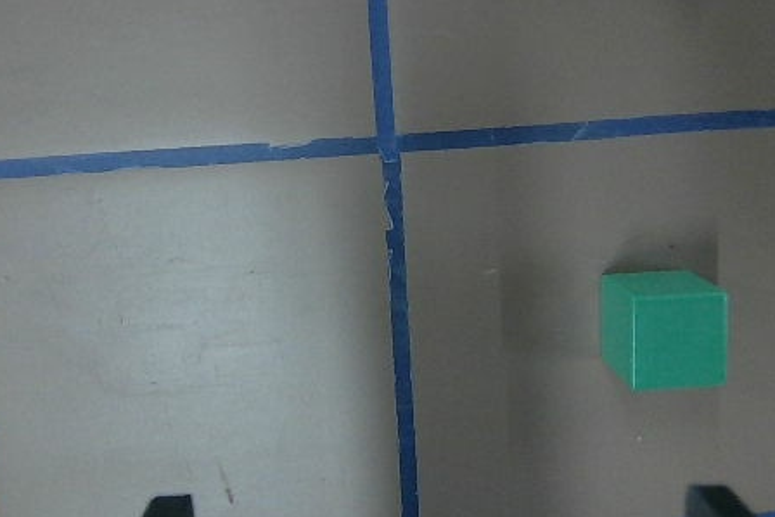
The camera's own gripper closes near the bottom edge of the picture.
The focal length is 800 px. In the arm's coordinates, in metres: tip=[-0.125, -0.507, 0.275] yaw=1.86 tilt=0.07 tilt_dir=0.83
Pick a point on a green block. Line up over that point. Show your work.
Green block: pixel (665, 320)
Going straight down, the gripper lands at: (374, 240)
Error right in the picture: about 0.143 m
Error up in the picture: about -0.034 m
Picture right, in the arm's axes = (cos(yaw), sin(yaw)) = (cos(1.86), sin(1.86)) = (-0.285, 0.958)
Picture up, in the arm's axes = (-sin(yaw), cos(yaw)) = (-0.958, -0.285)
Move = error right * picture right + error up * picture up = 0.143 * (-0.285, 0.958) + (-0.034) * (-0.958, -0.285) = (-0.008, 0.147) m
Goal = tip + move = (-0.125, -0.507) + (-0.008, 0.147) = (-0.133, -0.360) m
Length of the move = sqrt((-0.008)^2 + 0.147^2) = 0.147 m
Already lined up (within 0.02 m)? 0.147 >= 0.02, so no
